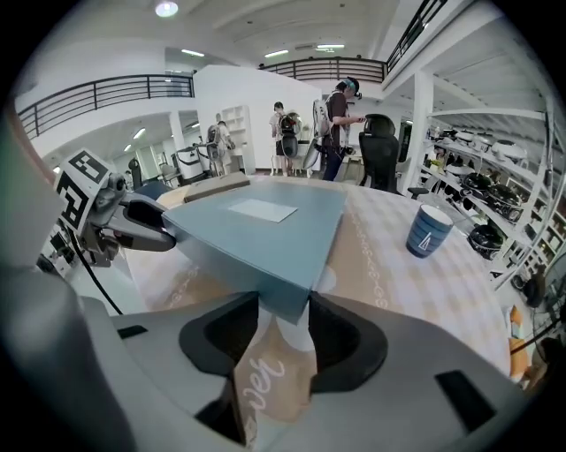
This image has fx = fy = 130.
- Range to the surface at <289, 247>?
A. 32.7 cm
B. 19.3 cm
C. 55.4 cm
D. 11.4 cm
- D.
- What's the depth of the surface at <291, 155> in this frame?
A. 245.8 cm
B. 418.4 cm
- A.
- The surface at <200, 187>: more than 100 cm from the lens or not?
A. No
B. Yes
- A.
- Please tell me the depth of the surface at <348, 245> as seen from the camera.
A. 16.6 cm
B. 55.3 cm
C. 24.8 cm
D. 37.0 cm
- C.
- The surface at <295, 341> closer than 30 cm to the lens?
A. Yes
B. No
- A.
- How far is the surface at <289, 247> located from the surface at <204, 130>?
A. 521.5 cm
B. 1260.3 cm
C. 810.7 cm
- A.
